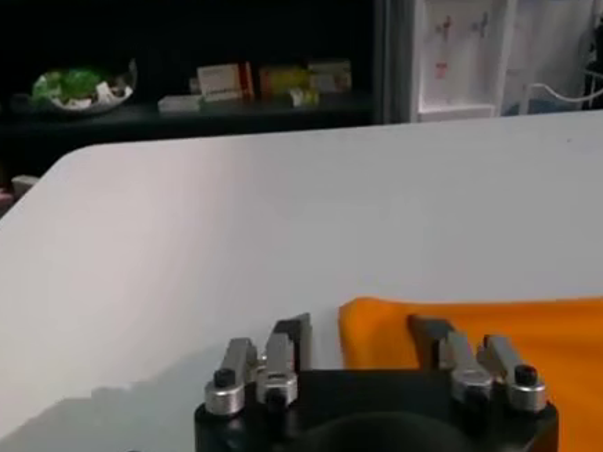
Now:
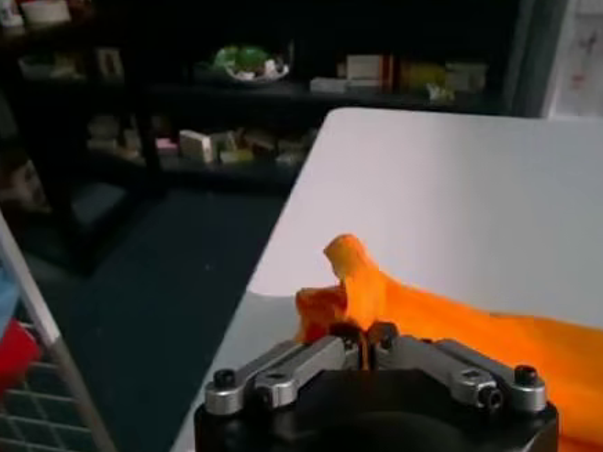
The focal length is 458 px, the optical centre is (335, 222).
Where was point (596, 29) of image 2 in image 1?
[449, 13]
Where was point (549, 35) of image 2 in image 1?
[404, 23]
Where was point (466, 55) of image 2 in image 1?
[328, 54]
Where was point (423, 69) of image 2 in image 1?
[285, 74]
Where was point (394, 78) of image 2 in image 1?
[254, 86]
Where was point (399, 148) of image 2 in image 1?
[150, 201]
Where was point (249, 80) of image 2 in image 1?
[84, 109]
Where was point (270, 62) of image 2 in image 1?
[102, 86]
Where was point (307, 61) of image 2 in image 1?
[158, 78]
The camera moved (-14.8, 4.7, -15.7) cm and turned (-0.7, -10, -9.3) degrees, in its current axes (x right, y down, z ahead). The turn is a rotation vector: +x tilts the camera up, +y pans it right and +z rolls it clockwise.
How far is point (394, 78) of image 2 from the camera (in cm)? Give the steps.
Match in image 1: (254, 86)
Lens distortion: small
With the camera's turn undone = (254, 86) rotated by (0.7, 10, 9.3) degrees = (357, 77)
Shift in x = 357 − 394 = -37 px
Pixels from centre = 357 − 335 = 22 px
Depth = (focal length × move right − pixels from centre × move ahead) / shift = (458 × (-14.8) − 22 × (-15.7)) / (-37) = (-6778.4 − (-345.4)) / (-37) = -6433 / (-37) = 173.9 cm
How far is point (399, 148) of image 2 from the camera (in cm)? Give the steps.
Match in image 1: (150, 201)
Lens distortion: small
With the camera's turn undone = (150, 201) rotated by (0.7, 10, 9.3) degrees = (243, 175)
Shift in x = 243 − 399 = -156 px
Pixels from centre = 243 − 335 = -92 px
Depth = (focal length × move right − pixels from centre × move ahead) / shift = (458 × (-14.8) − (-92) × (-15.7)) / (-156) = (-6778.4 − 1444.4) / (-156) = -8222.8 / (-156) = 52.7 cm
